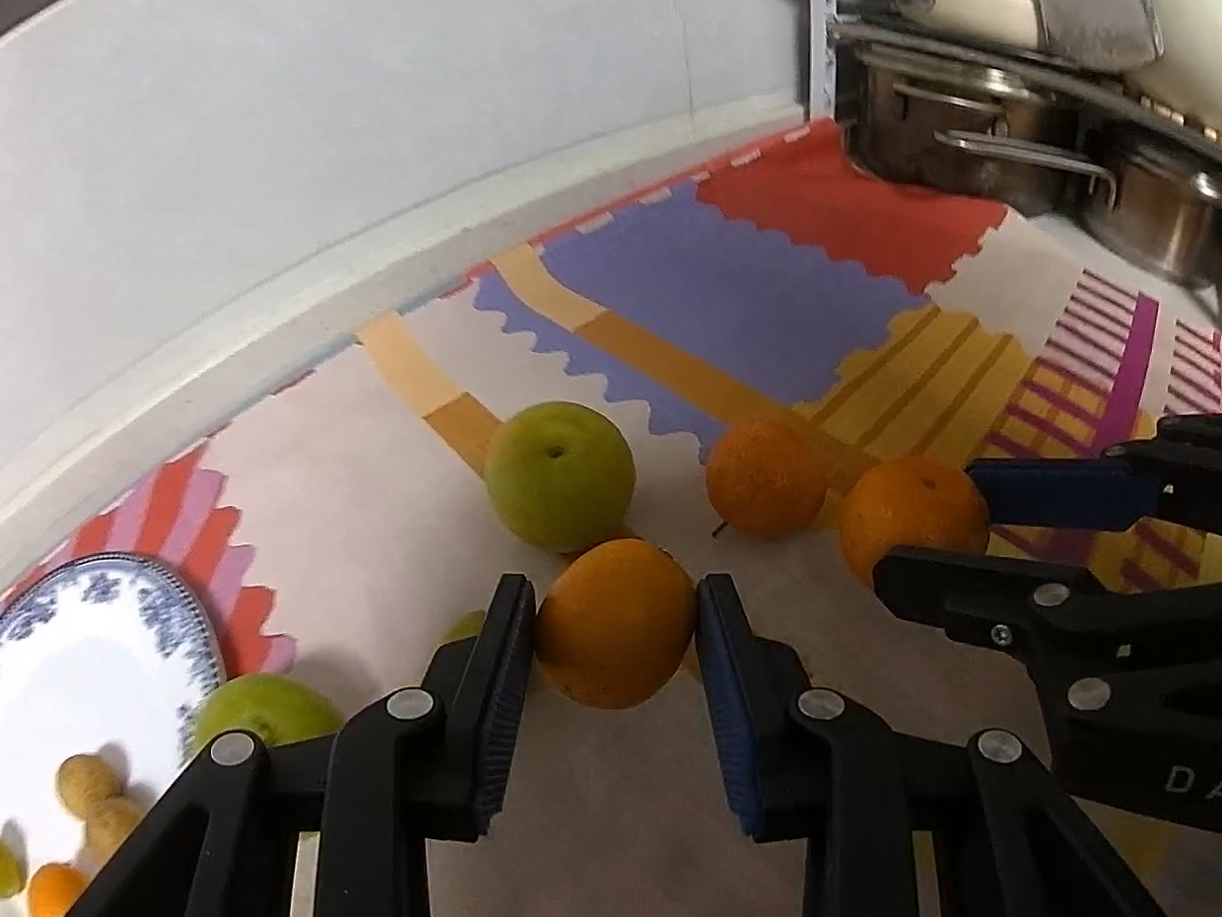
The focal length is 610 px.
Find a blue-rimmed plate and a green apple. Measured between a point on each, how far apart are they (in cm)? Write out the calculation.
Blue-rimmed plate: pixel (163, 594), depth ≈ 19.1 cm
Green apple: pixel (559, 474), depth ≈ 18.0 cm
Gap across the image ≈ 17.6 cm
Depth gap = 19.1 − 18.0 = 1.1 cm
Total distance = √(gap across the image² + depth gap²) = √(17.6² + 1.1²) = 17.6 cm
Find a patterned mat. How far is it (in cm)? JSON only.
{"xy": [816, 279], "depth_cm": 31.7}
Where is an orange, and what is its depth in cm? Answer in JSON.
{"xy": [616, 622], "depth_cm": 11.5}
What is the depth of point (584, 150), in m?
0.354
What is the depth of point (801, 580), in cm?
18.8
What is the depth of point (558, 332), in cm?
30.4
